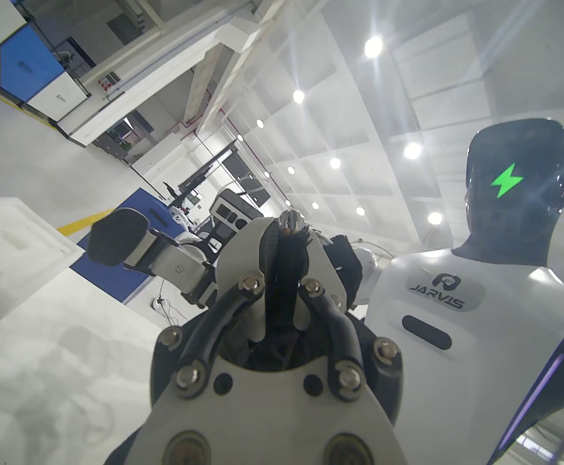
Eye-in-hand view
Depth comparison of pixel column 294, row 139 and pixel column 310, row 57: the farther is pixel column 294, row 139.
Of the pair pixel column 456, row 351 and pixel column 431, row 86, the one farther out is pixel column 431, row 86.
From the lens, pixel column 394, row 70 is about 2.65 meters away.
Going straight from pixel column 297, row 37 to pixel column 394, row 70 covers 1.75 meters.
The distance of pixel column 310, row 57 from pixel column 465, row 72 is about 2.28 meters.
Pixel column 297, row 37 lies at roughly 3.31 meters from the camera.
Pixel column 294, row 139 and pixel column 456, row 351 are 5.55 meters apart.
